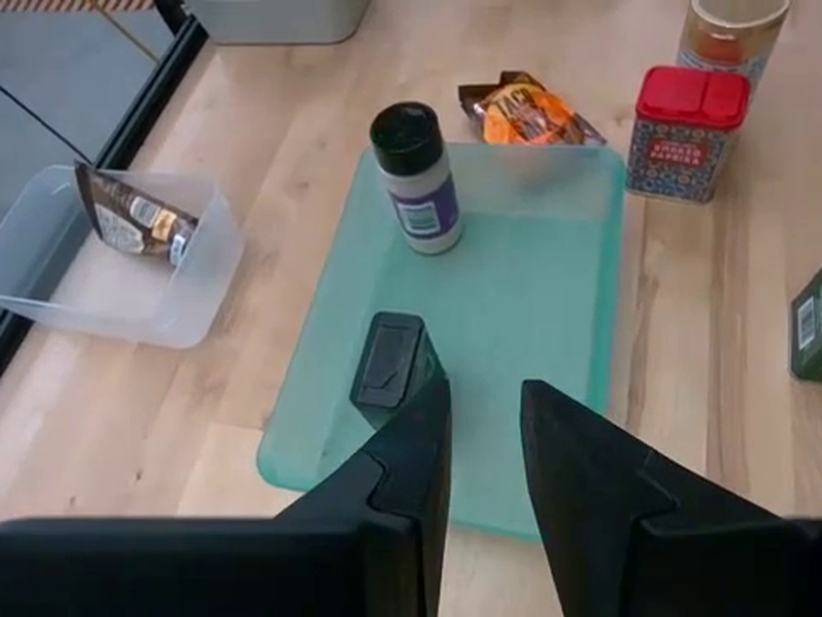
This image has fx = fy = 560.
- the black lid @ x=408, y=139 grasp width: 4.2 cm
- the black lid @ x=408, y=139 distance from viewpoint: 33.9 cm
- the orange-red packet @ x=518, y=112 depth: 46.2 cm
